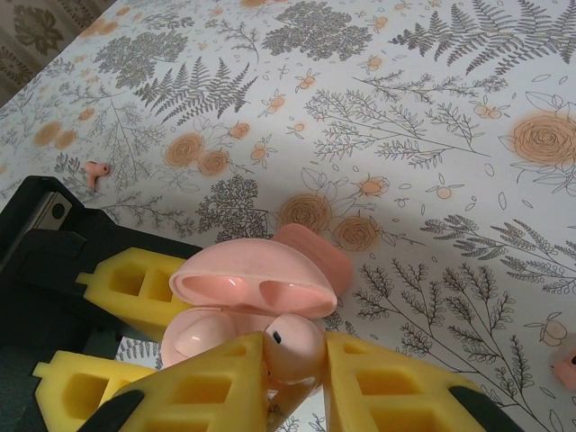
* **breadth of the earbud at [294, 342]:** 1.5 centimeters
